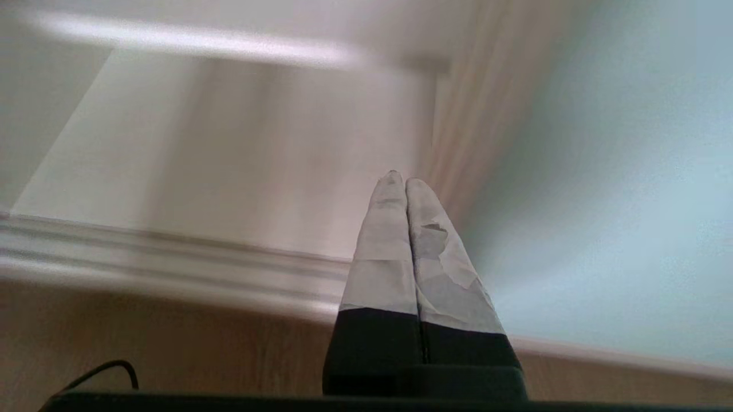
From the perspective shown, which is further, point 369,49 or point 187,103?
point 187,103

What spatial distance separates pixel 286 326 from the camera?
0.67 meters

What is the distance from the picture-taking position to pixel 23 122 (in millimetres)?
677

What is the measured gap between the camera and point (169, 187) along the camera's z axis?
70.1 cm

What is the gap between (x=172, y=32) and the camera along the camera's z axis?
0.25m

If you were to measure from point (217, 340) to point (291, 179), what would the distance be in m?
0.32

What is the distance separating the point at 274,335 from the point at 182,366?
0.534 ft

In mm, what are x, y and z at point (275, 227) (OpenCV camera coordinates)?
(-172, 32, 673)

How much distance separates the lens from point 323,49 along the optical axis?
0.802ft

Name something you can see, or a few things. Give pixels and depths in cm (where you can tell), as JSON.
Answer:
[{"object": "floor track", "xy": [172, 264], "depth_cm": 64.6}, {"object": "sliding wardrobe door", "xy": [618, 201]}]

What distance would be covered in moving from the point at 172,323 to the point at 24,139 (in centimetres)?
44.9

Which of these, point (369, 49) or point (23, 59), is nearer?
point (369, 49)

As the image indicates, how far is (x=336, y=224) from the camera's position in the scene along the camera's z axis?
26.67 inches

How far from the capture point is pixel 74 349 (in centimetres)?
64.5

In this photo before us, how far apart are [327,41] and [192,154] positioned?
58.3cm

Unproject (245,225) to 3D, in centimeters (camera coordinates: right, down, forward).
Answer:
(-22.9, 2.9, 67.4)

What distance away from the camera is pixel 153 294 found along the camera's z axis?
683 millimetres
